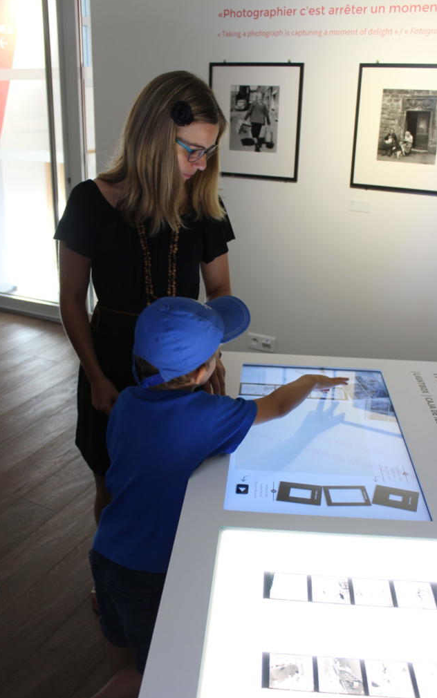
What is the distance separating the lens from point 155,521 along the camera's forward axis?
4.41ft

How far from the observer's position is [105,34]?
374cm

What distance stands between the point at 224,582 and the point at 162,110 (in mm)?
1085

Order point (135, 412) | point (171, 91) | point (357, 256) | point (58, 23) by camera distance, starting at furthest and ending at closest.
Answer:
point (58, 23) > point (357, 256) > point (171, 91) > point (135, 412)

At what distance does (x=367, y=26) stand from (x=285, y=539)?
2.75 meters

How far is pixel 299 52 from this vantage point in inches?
131

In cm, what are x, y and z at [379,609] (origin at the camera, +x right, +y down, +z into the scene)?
(27, 44, 111)

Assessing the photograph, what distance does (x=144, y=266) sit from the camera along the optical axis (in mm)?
1722

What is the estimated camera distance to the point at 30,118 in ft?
15.7

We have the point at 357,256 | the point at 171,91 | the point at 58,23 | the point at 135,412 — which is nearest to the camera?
the point at 135,412

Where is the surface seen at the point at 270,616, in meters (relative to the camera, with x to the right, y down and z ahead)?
(0.09, 0.44, 1.09)

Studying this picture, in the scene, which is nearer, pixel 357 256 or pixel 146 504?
pixel 146 504

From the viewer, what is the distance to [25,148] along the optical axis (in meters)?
4.90

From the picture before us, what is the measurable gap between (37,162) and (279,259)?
2206 mm

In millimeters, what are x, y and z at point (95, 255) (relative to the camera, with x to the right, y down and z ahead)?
(-325, -247, 1730)

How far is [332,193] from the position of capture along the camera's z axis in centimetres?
347

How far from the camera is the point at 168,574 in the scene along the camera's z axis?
109 centimetres

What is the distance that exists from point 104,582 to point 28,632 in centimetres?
90

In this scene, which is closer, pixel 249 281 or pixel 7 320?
pixel 249 281

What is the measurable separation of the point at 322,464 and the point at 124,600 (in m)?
0.52

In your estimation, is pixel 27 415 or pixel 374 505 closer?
pixel 374 505

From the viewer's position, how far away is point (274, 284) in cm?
379

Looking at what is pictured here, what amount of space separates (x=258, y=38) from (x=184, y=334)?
2.68 meters
